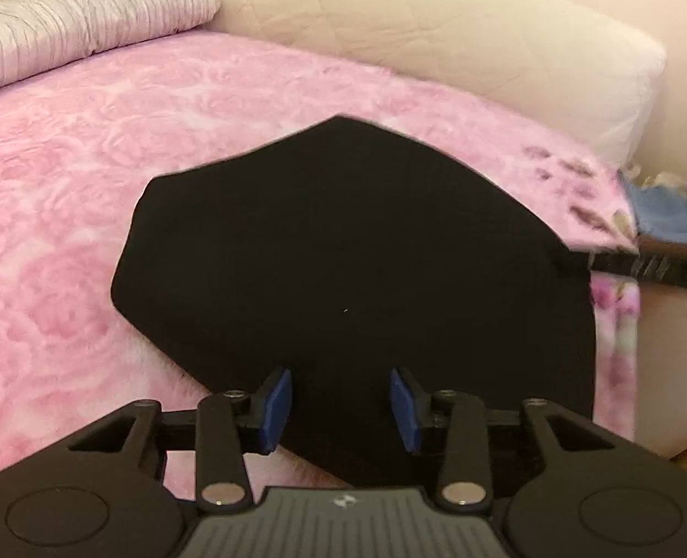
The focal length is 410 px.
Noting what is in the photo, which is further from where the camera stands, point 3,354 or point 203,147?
point 203,147

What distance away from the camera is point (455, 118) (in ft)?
1.732

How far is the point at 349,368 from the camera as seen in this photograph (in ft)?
0.525

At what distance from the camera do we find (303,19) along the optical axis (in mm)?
718

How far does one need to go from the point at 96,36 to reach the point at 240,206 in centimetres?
71.6

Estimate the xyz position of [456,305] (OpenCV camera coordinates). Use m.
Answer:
(0.053, 0.012, 0.187)

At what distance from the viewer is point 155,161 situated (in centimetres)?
35.6

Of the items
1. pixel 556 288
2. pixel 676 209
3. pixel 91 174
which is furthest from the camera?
pixel 676 209

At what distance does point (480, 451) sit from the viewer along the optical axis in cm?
7.3

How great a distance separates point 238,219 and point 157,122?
307 millimetres

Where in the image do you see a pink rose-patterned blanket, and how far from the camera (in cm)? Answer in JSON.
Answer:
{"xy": [50, 190], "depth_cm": 30.0}

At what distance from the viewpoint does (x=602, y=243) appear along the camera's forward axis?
0.340 metres

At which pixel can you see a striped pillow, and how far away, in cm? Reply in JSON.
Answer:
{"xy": [61, 31], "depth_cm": 52.0}

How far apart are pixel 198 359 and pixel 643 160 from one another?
3.017 feet

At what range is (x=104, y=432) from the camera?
0.255 feet

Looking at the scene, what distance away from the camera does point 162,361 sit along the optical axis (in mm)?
197

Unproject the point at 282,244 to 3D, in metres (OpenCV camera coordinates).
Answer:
(-0.030, -0.017, 0.199)

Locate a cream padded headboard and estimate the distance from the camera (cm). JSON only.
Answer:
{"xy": [435, 31], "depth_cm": 62.5}

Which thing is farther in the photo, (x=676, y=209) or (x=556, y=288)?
(x=676, y=209)

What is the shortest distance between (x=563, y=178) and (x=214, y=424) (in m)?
0.484
